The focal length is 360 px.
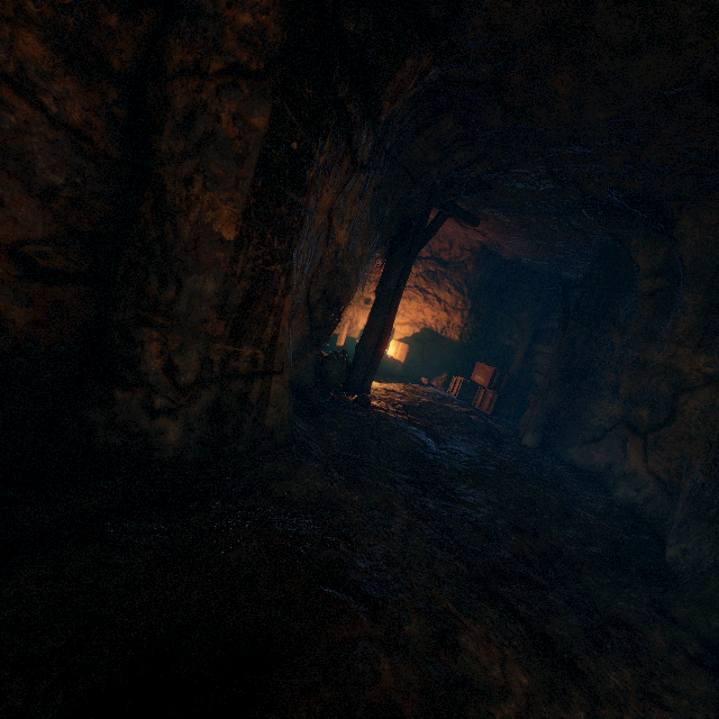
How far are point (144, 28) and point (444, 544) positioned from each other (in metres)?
4.64

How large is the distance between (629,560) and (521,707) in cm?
324

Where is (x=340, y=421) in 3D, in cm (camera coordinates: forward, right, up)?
(525, -27, -91)

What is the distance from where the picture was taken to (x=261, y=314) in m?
3.24

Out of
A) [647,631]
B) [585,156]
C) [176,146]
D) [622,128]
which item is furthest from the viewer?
[585,156]

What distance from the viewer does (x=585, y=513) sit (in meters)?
5.06

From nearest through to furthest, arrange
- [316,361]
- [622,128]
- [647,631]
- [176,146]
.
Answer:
1. [176,146]
2. [647,631]
3. [622,128]
4. [316,361]

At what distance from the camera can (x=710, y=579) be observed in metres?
3.23

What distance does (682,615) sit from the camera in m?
3.15

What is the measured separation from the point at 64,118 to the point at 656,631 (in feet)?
19.4

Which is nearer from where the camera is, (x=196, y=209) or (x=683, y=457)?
(x=196, y=209)

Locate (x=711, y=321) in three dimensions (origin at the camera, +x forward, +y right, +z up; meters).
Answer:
(4.85, 4.75, 0.51)

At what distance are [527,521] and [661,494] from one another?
267 centimetres

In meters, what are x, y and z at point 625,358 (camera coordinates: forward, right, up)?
(6.27, 4.63, 0.01)

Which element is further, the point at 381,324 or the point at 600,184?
the point at 381,324

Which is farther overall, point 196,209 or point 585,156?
point 585,156

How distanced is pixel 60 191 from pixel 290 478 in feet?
9.48

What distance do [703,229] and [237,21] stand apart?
587cm

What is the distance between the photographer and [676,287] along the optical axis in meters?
5.63

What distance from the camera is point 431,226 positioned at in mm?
7281

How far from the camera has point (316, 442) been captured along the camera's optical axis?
439 centimetres

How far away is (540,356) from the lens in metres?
9.91

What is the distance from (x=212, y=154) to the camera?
2.65 metres
